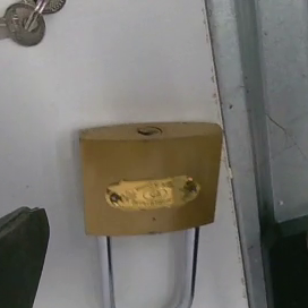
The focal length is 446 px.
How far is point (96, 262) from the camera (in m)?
0.212
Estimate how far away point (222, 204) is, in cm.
20.9
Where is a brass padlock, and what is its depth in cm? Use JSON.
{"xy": [150, 179], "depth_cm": 17.4}
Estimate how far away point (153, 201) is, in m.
0.178
